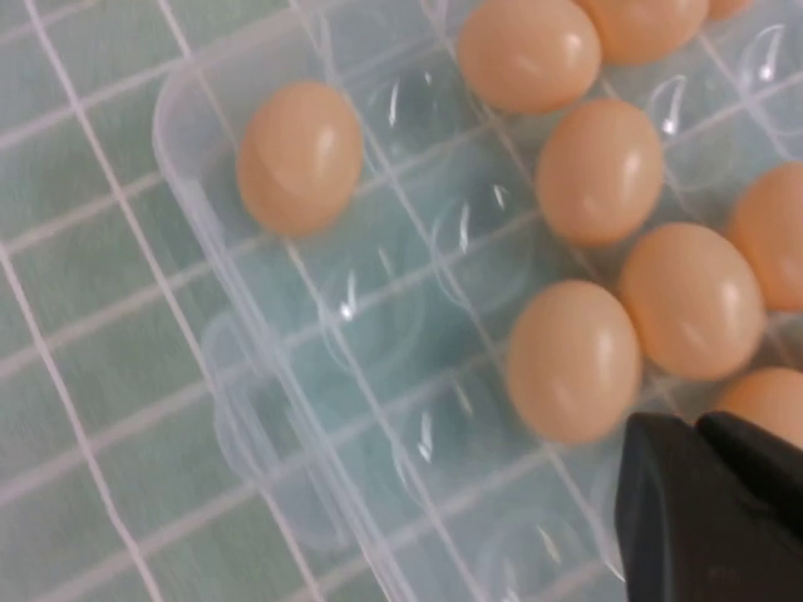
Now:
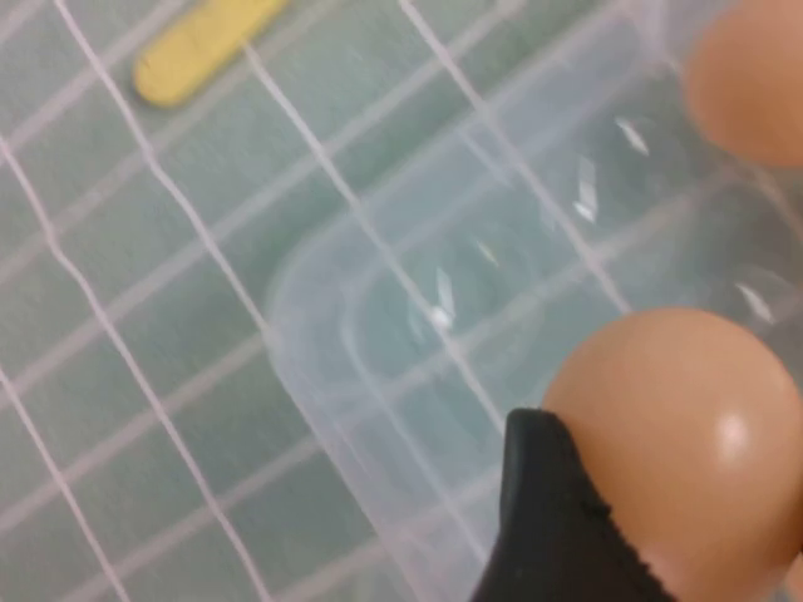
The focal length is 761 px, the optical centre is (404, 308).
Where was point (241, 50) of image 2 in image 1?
out of view
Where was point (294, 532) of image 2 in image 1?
[117, 374]
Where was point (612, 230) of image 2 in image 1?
[425, 164]
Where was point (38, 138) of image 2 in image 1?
out of view
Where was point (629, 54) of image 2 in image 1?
[451, 52]
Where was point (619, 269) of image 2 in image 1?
[426, 191]
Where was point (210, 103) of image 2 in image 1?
[119, 21]
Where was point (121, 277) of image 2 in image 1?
out of view
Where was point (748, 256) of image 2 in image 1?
[512, 194]
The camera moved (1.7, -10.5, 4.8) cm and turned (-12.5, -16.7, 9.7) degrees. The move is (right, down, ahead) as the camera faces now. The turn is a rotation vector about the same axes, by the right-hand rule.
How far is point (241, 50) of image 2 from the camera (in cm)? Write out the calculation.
In image 1: out of view, so can't triangulate
Depth by eye ≈ 26.3 cm
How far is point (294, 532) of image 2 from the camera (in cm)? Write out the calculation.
In image 1: (117, 374)
Lens distortion: small
Corrected for the turn = (117, 374) rotated by (12.5, 16.7, -9.7) degrees = (351, 234)
Shift in y = 234 - 532 = -298 px
Pixels from centre = 234 - 308 = -74 px
Depth = (focal length * move down - pixels from centre * move ahead) / shift = (761 * (-10.5) - (-74) * 4.8) / (-298) = (-7990.5 - (-355.2)) / (-298) = -7635.3 / (-298) = 25.6 cm
